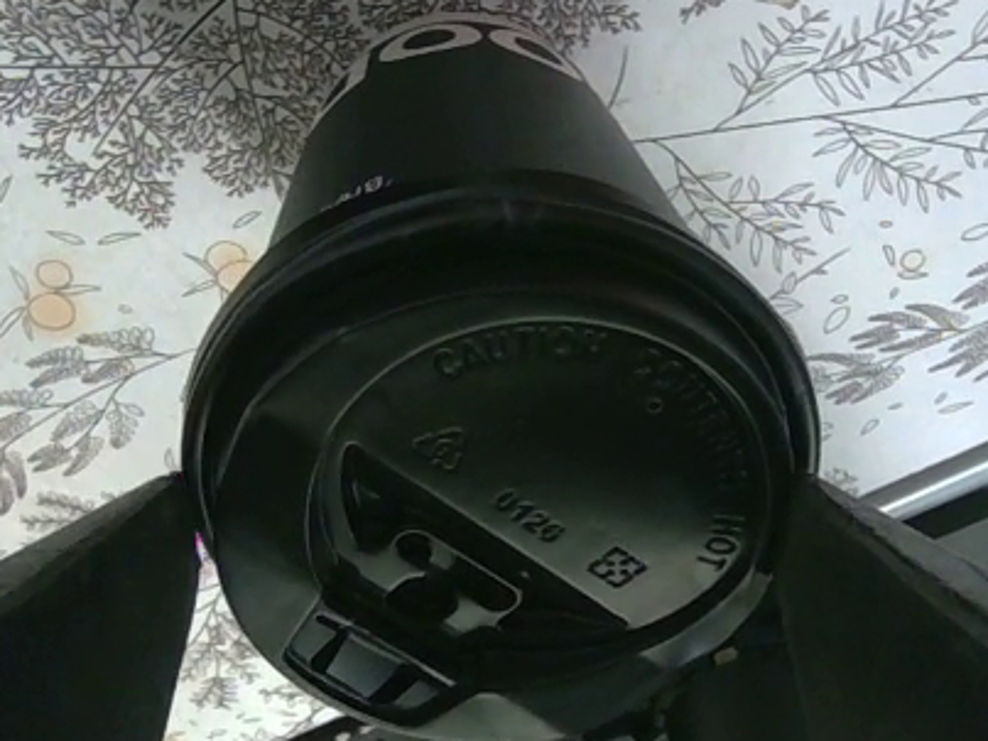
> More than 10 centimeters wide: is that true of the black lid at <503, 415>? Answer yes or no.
No
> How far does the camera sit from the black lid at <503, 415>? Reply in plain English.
The range from the camera to the black lid at <503, 415> is 13.0 centimeters.
